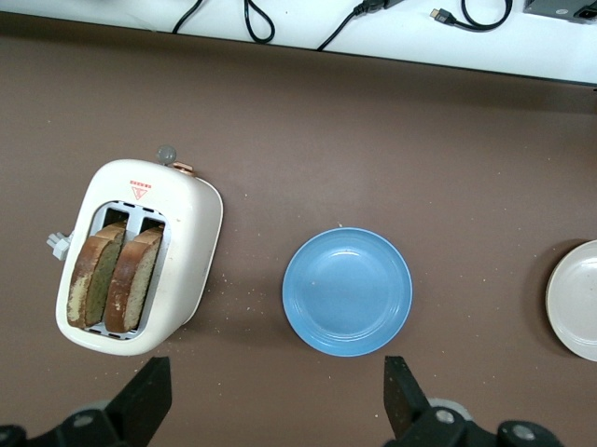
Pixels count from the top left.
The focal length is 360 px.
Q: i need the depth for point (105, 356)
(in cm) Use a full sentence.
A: The distance between the lens and point (105, 356) is 55.5 centimeters.
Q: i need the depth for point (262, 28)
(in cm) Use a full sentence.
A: The distance between the lens and point (262, 28) is 56.3 centimeters.
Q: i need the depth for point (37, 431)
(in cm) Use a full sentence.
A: The distance between the lens and point (37, 431) is 55.1 centimeters.
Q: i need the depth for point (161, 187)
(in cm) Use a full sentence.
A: The distance between the lens and point (161, 187) is 39.8 centimeters.
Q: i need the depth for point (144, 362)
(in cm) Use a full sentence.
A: The distance between the lens and point (144, 362) is 55.8 centimeters.
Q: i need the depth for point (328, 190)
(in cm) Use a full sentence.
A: The distance between the lens and point (328, 190) is 57.0 centimeters.
